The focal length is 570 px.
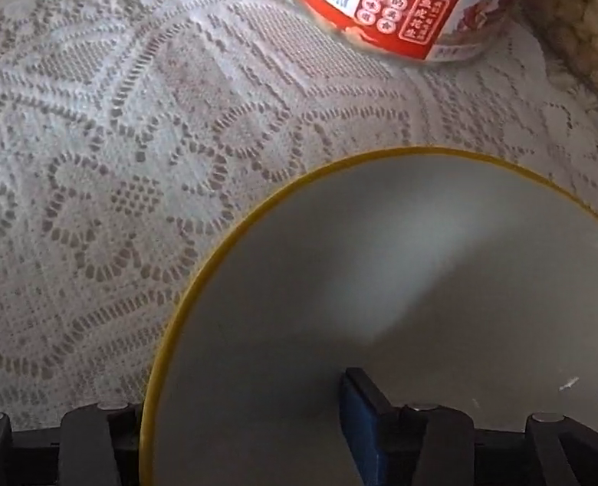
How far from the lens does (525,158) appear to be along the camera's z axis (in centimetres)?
25.1

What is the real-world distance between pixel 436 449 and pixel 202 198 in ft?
0.443

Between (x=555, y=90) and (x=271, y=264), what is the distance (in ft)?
0.750

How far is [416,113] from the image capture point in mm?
249

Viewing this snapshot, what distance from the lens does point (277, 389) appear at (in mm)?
132

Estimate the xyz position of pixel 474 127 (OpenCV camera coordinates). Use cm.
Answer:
(8.2, -5.3, 25.3)

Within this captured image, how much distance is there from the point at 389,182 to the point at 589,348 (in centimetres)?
7.9

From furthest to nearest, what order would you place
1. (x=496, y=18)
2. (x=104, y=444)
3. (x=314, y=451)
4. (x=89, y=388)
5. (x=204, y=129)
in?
(x=496, y=18), (x=204, y=129), (x=89, y=388), (x=314, y=451), (x=104, y=444)

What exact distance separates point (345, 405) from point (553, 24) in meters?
0.265

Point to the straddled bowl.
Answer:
[453,287]

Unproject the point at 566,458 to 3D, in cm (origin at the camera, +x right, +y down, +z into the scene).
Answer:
(4.2, 3.3, 7.8)

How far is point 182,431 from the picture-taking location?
105mm

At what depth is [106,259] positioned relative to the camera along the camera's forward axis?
0.182m

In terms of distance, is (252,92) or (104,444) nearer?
(104,444)

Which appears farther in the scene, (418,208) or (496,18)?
(496,18)

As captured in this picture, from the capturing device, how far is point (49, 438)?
91mm

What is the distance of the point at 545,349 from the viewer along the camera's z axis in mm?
156

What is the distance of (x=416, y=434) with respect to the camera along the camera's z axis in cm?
10.3
